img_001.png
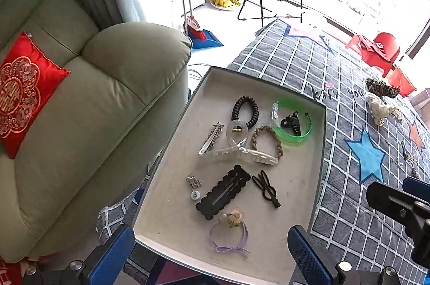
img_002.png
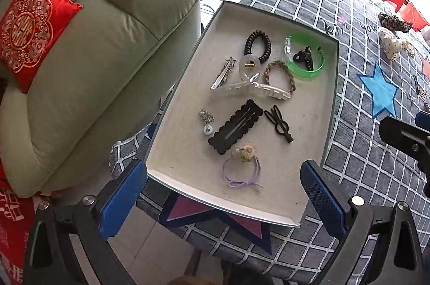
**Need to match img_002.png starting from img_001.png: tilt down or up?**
down

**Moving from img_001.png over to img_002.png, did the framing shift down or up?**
down

